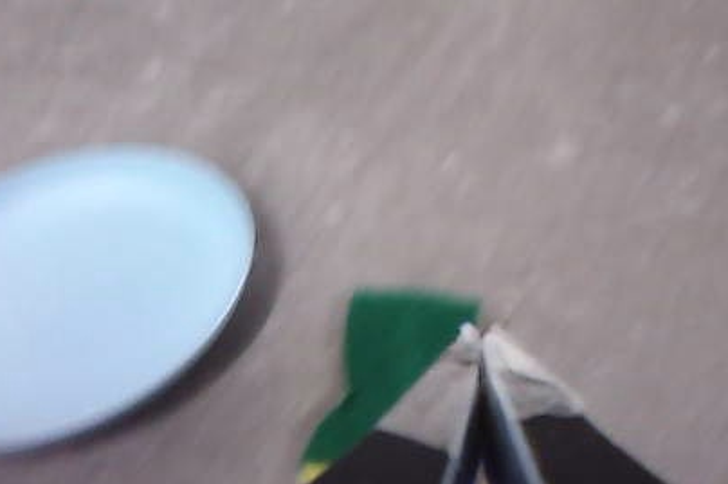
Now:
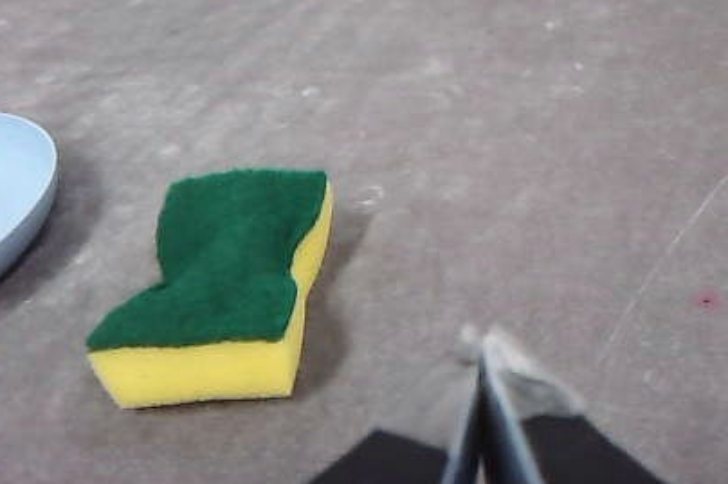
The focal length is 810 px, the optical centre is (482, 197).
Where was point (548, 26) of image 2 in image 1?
[669, 114]
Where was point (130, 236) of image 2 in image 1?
[309, 311]
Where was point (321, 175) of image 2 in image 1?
[478, 305]
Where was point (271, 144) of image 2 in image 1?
[420, 221]
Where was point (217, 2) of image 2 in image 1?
[362, 21]
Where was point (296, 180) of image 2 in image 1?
[459, 309]
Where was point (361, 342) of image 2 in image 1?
hidden
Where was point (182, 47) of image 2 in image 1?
[335, 78]
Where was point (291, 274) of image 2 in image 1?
hidden
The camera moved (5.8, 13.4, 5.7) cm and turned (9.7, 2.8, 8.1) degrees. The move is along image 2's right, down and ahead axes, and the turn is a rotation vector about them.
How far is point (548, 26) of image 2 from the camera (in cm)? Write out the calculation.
Same point in image 1: (669, 114)
Lens distortion: small
Corrected for the turn = (669, 114) rotated by (-9.7, -2.8, -8.1) degrees = (623, 229)
Parallax in y = 229 − 26 = 203 px
Pixels from centre = 229 − 197 = 32 px
Depth = (focal length × move down − pixels from centre × move ahead) / parallax = (810 × 13.4 − 32 × 5.7) / 203 = (10854 − 182.4) / 203 = 10671.6 / 203 = 52.6 cm
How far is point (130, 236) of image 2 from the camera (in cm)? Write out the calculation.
Same point in image 1: (309, 311)
Lens distortion: small
Corrected for the turn = (309, 311) rotated by (-9.7, -2.8, -8.1) degrees = (288, 485)
Parallax in y = 485 − 236 = 249 px
Pixels from centre = 485 − 197 = 288 px
Depth = (focal length × move down − pixels from centre × move ahead) / parallax = (810 × 13.4 − 288 × 5.7) / 249 = (10854 − 1641.6) / 249 = 9212.4 / 249 = 37.0 cm
